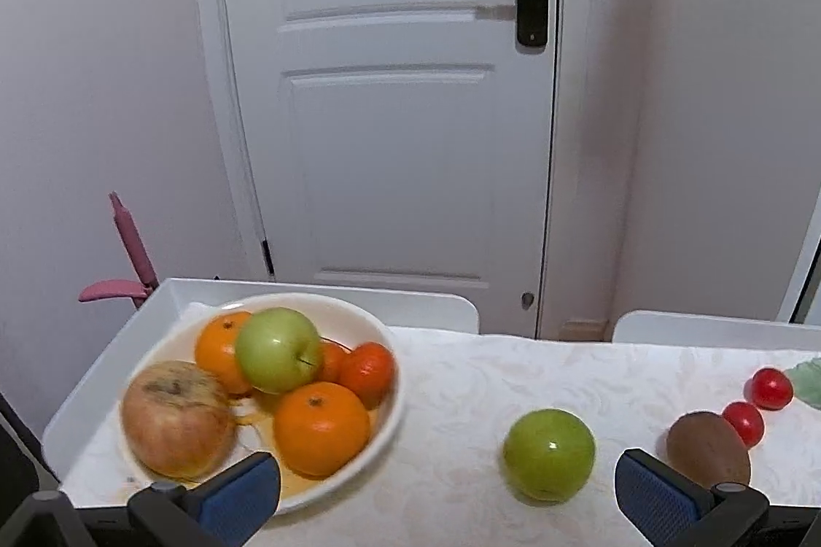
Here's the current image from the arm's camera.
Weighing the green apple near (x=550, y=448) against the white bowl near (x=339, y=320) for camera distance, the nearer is the green apple.
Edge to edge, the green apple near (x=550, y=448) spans 5.1 cm.
